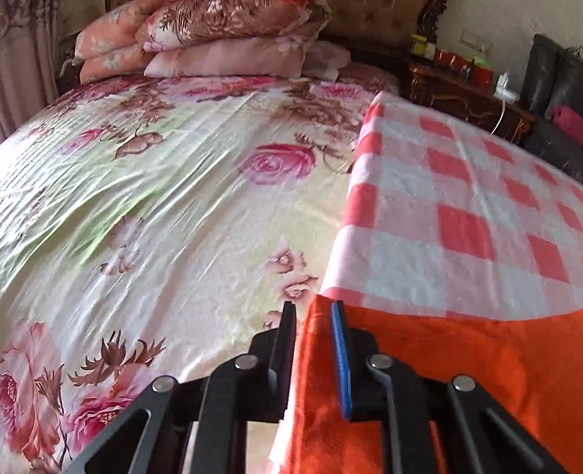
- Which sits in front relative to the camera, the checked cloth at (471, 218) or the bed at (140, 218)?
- the checked cloth
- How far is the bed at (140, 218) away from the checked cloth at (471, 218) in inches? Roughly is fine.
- 16 inches
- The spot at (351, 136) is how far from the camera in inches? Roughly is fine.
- 21 inches
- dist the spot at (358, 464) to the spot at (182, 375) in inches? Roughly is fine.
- 8 inches
